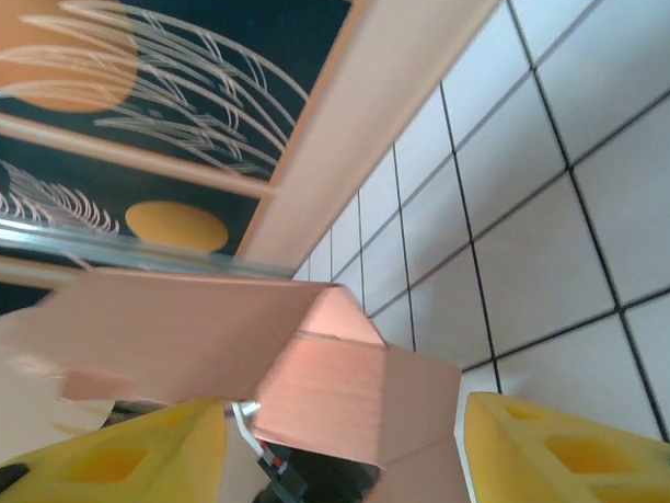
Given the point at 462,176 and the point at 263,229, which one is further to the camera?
the point at 263,229

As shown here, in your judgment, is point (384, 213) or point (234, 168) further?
point (234, 168)

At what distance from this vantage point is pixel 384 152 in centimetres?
56.3

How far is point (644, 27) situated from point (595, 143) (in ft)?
0.22

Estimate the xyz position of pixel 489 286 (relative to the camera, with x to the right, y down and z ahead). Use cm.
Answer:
(11.9, 2.7, 33.2)

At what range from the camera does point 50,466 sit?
0.06 metres

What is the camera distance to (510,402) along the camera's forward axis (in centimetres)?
8.3

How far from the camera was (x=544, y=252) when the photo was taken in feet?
0.95

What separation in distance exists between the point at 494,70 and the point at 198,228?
569 millimetres

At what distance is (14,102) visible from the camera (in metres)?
0.53

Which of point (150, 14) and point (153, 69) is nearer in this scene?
point (150, 14)

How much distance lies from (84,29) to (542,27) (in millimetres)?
443

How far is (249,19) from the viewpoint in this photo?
0.44 metres

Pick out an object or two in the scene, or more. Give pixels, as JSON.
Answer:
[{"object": "box", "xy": [356, 380]}]

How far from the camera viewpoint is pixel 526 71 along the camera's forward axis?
0.34 m

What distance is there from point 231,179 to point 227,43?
23.1cm

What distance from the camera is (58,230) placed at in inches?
30.35

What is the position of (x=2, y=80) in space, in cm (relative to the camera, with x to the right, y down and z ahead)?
(-38.9, -20.0, 50.4)
